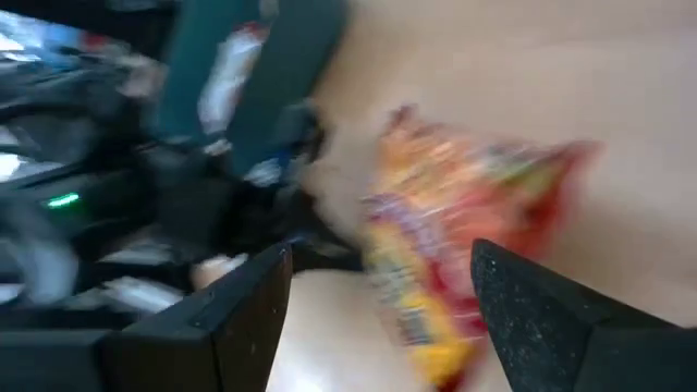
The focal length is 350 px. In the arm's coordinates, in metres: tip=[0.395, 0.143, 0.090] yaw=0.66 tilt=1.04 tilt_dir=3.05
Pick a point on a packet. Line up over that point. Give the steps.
Packet: pixel (437, 228)
Going straight down, the gripper lands at: (530, 270)
Offset right in the image ≈ -0.026 m
Offset up in the image ≈ 0.020 m
Image right, in the arm's axes = (cos(yaw), sin(yaw)) = (cos(0.66), sin(0.66)) = (0.790, 0.613)
Image up, in the arm's axes = (-sin(yaw), cos(yaw)) = (-0.613, 0.790)
Move = offset right * image right + offset up * image up = -0.026 * (0.790, 0.613) + 0.020 * (-0.613, 0.790) = (-0.033, 0.000) m
New position = tip + move = (0.395, 0.143) + (-0.033, 0.000) = (0.362, 0.143) m
Length of the move = sqrt((-0.033)^2 + 0.000^2) = 0.033 m
Already lined up (within 0.02 m)? 0.033 >= 0.02, so no
